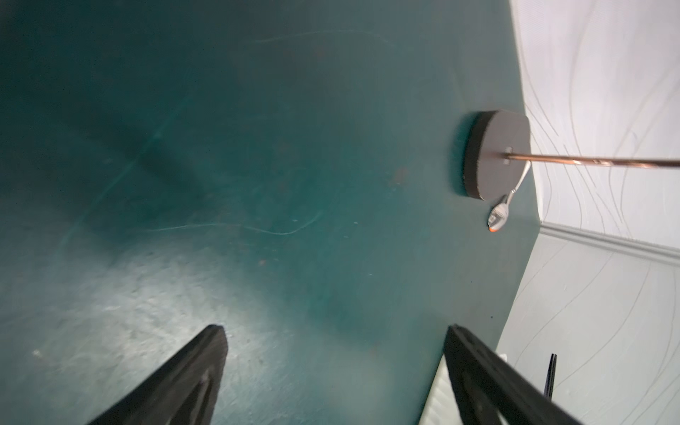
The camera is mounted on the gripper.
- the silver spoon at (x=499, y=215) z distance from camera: 0.44 m
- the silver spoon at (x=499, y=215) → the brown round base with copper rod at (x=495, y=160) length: 0.15 m
